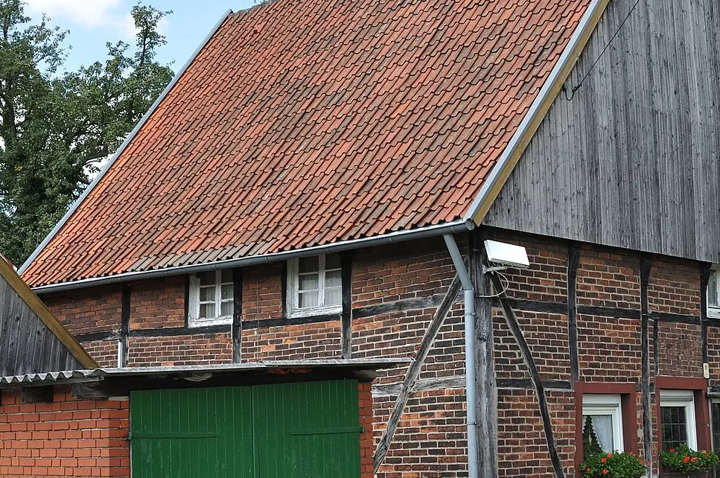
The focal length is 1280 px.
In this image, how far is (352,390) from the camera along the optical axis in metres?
11.7

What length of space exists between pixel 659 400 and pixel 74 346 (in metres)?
7.56

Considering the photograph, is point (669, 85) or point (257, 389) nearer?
point (257, 389)

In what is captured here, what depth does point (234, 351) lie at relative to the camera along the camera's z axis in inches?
622

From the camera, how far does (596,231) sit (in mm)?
15004

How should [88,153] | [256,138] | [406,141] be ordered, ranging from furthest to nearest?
1. [88,153]
2. [256,138]
3. [406,141]

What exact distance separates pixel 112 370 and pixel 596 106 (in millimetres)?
7905

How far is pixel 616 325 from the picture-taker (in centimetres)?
1536

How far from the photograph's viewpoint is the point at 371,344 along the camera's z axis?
14266mm

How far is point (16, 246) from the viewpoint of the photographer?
28.3 metres

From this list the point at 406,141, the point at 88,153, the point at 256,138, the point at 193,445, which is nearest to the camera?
the point at 193,445

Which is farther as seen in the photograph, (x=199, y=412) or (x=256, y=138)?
(x=256, y=138)

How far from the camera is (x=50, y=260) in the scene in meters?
18.4

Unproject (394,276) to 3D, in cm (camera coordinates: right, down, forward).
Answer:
(38, 42, 1421)

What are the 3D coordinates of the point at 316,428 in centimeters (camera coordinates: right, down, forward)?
(-39, 168, 1133)

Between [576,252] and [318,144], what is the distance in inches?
143

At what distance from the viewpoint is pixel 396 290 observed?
14181 mm

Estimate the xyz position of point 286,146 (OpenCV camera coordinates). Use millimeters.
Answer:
(-980, -1229, 16876)

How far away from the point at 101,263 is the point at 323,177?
3.72 meters

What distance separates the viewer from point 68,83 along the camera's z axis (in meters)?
29.9

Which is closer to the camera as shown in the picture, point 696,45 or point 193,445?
point 193,445

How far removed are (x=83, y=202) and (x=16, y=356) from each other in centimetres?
377

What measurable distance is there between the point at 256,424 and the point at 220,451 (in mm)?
429
